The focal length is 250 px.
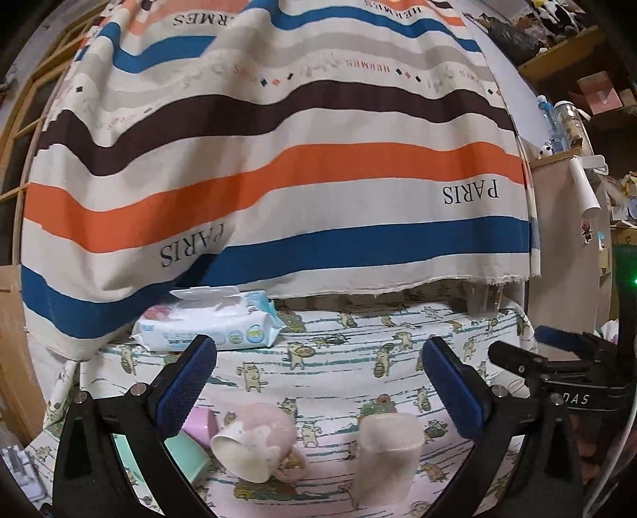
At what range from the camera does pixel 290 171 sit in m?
0.352

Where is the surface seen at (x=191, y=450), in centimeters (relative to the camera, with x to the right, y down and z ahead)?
(-13.5, 19.9, 18.1)

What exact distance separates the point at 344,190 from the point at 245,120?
0.209 m

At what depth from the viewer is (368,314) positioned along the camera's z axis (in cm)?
45.3

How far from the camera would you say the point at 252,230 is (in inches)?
14.32

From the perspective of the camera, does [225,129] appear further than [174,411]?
Yes

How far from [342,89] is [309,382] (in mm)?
487

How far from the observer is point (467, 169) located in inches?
14.72

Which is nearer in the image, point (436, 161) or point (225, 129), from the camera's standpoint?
point (225, 129)

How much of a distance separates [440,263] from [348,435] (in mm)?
346

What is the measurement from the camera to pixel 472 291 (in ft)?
1.382

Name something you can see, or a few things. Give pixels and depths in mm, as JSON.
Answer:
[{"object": "wipes pack", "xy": [210, 318], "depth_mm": 299}, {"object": "pink-and-white mug", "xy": [254, 442], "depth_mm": 211}, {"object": "cat-print cloth", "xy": [339, 358], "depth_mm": 338}, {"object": "striped cloth", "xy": [278, 159], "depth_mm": 359}, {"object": "beige square cup", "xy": [388, 458], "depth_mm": 167}, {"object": "lilac cup", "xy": [200, 426], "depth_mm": 248}]

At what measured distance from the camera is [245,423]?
238 millimetres

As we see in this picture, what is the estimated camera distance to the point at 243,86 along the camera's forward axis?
326 millimetres

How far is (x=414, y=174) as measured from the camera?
1.255ft

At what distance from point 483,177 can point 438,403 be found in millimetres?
422

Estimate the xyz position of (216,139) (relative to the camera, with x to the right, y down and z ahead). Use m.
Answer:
(-0.147, -0.185, 0.303)
